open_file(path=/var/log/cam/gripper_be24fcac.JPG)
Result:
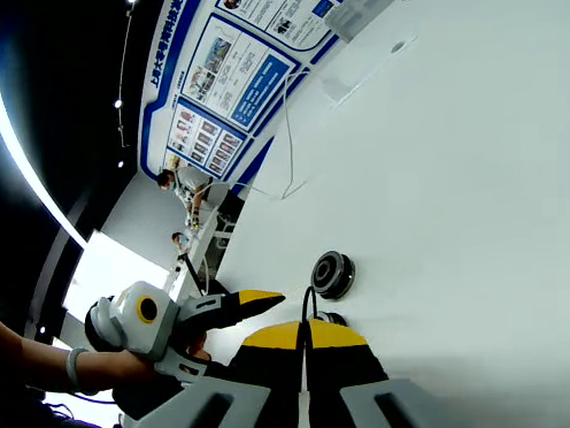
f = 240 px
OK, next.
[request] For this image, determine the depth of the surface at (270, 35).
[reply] 1.79 m, roughly.
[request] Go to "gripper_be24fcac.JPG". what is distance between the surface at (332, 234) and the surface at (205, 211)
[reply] I'd say 2.31 m.
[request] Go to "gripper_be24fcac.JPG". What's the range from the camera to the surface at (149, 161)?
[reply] Looks like 3.98 m.
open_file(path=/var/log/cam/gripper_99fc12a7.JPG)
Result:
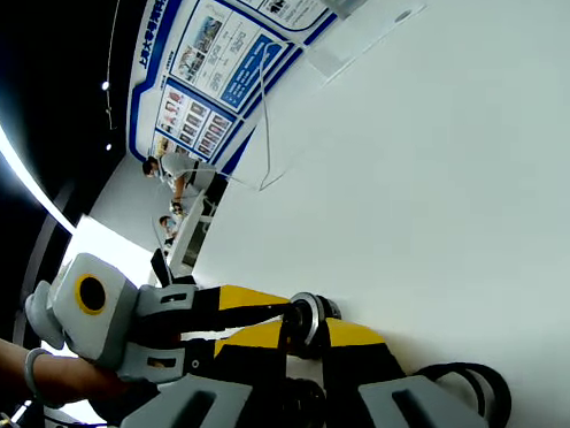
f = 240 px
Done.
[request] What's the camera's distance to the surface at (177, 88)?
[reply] That's 2.53 m.
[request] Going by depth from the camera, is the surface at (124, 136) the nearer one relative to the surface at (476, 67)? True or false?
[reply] false
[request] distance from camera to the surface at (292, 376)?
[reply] It's 0.14 m away.
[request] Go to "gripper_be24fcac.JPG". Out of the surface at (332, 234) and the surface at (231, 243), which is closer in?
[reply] The surface at (332, 234).
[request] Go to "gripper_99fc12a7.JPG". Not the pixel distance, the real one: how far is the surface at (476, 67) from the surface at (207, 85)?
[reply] About 2.87 m apart.
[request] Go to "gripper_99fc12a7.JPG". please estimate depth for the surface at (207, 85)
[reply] Maybe 2.42 m.
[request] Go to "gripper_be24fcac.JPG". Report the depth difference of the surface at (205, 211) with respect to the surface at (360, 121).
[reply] 2.05 m.
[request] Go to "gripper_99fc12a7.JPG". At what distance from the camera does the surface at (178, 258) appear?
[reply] The camera is 1.82 m from the surface at (178, 258).
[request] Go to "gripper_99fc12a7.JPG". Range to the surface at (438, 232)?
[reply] It's 0.10 m away.
